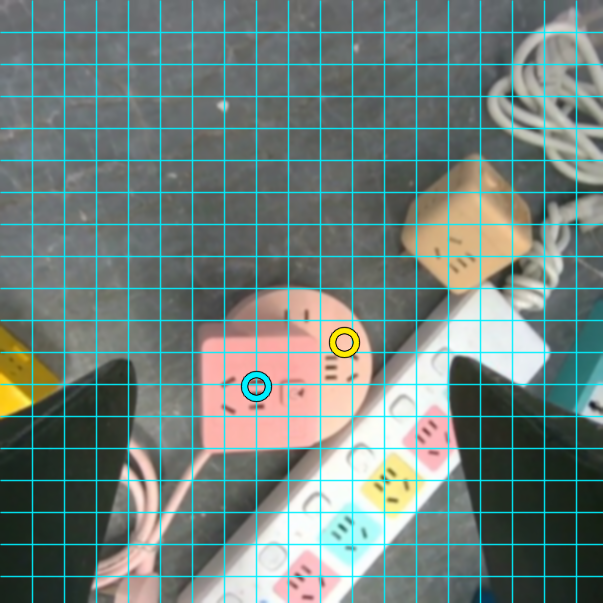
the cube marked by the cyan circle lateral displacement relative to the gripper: 2cm to the left
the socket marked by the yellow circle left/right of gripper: right
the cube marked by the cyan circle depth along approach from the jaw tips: 6cm
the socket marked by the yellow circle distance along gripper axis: 12cm
